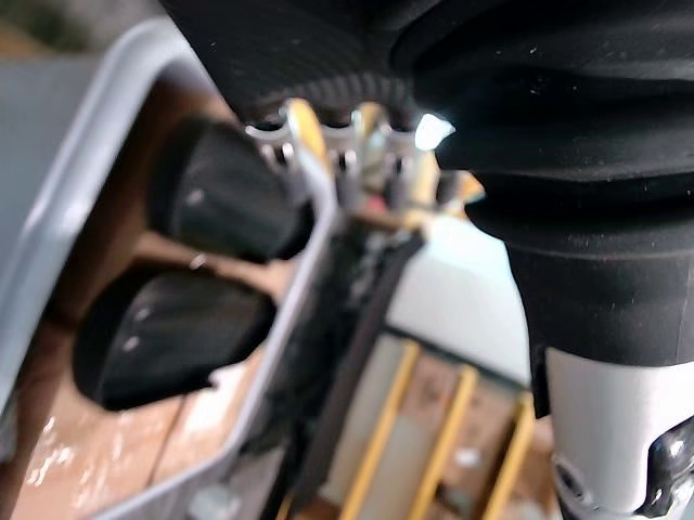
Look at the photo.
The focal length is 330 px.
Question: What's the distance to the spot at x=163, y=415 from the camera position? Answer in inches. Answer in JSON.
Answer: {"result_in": 16.3}

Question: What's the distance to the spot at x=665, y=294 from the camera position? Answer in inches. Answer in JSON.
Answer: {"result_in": 2.5}

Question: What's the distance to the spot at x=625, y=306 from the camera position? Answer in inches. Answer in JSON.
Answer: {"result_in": 2.7}

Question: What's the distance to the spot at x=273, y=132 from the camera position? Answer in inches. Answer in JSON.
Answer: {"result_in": 4.6}

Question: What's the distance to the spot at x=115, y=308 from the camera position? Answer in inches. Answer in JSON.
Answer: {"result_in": 11.5}

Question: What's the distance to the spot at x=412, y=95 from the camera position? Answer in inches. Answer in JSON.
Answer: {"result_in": 3.1}

